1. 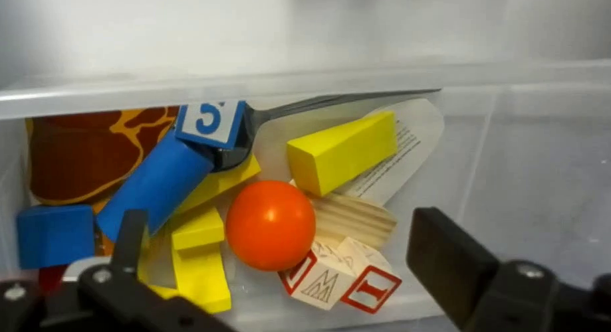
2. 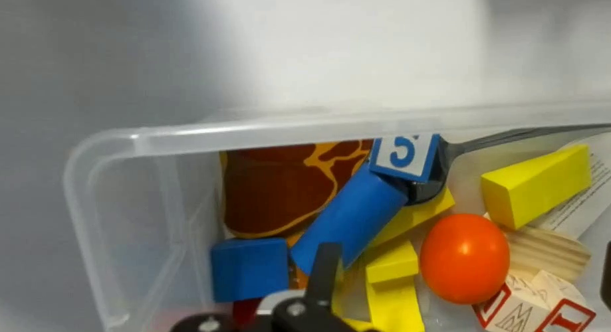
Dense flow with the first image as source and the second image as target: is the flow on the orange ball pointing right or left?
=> right
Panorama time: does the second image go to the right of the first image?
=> no
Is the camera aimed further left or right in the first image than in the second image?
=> right
